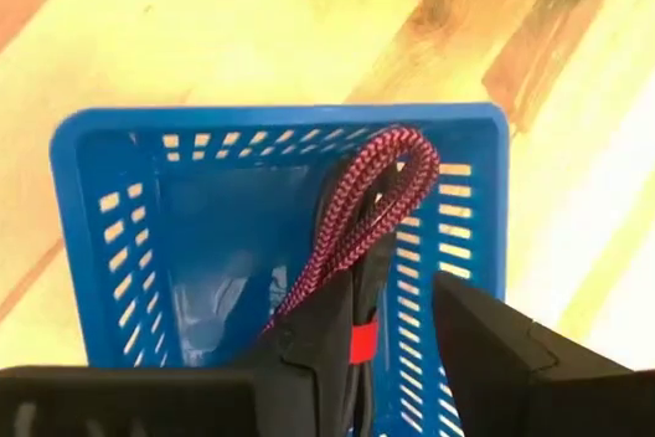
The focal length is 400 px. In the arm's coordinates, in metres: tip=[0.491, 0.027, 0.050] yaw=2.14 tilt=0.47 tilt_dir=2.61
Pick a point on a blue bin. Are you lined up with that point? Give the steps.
Blue bin: at (189, 181)
Going straight down, the gripper lands at: (366, 268)
Error right in the picture ≈ -0.047 m
Error up in the picture ≈ 0.025 m
Picture right, in the arm's axes = (cos(yaw), sin(yaw)) = (cos(2.14), sin(2.14)) = (-0.539, 0.842)
Picture up, in the arm's axes = (-sin(yaw), cos(yaw)) = (-0.842, -0.539)
Move = error right · picture right + error up · picture up = -0.047 · (-0.539, 0.842) + 0.025 · (-0.842, -0.539) = (0.004, -0.053) m
New position = tip + move = (0.491, 0.027) + (0.004, -0.053) = (0.495, -0.026) m
Length of the move = √(0.004² + (-0.053)²) = 0.053 m
Lined up (within 0.02 m)? 0.053 ≥ 0.02, so no
